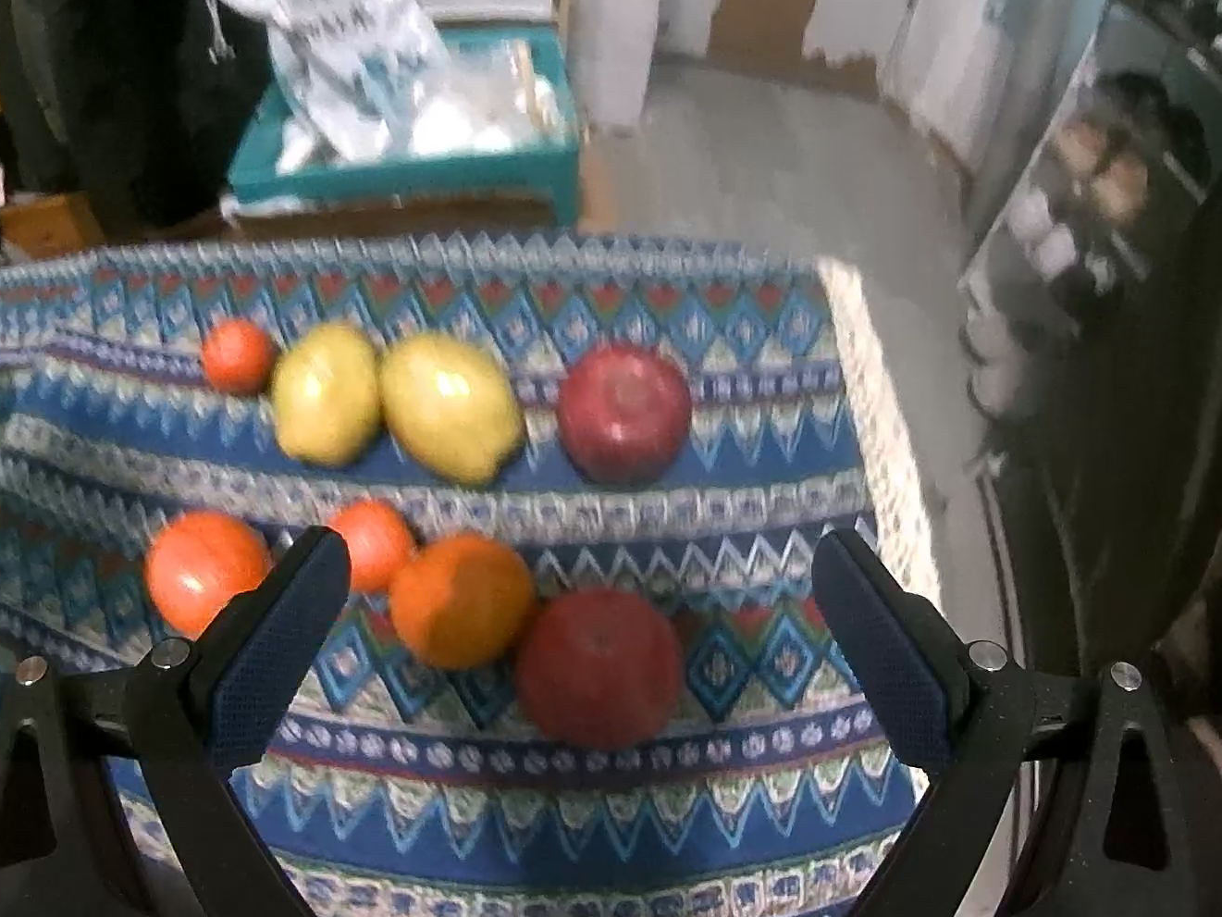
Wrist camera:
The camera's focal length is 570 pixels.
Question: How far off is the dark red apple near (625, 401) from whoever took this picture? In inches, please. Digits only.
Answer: 10.5

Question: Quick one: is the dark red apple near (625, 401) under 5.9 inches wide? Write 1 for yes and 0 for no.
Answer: 1

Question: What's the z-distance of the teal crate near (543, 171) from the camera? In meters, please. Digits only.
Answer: 0.511

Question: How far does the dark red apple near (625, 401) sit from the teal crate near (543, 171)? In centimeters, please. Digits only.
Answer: 32.2

